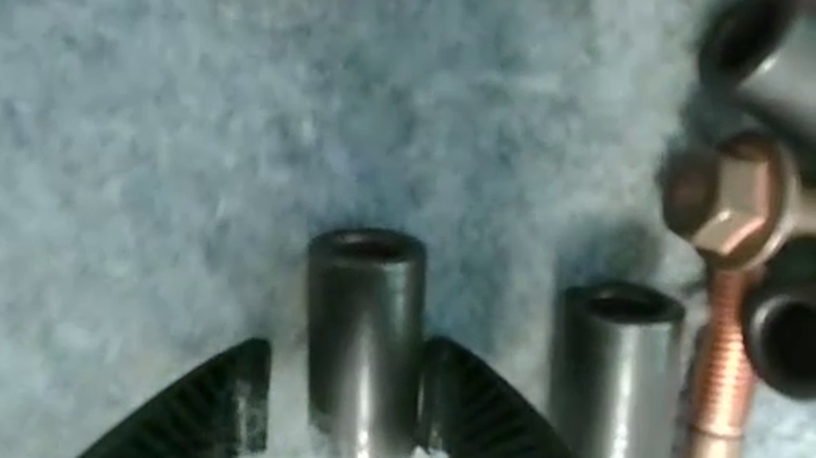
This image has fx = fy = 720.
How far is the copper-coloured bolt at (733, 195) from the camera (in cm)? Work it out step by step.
Real span ≈ 1.6 cm
Endpoints: (710, 155), (769, 256)
Span in the image = sqrt((769 - 710)^2 + (256 - 155)^2) = 117 px
Depth = focal length * real span / span in the image = 720 * 1.6 / 117 = 9.8 cm
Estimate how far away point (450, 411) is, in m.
0.10
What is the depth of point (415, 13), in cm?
10.4
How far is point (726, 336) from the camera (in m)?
0.11
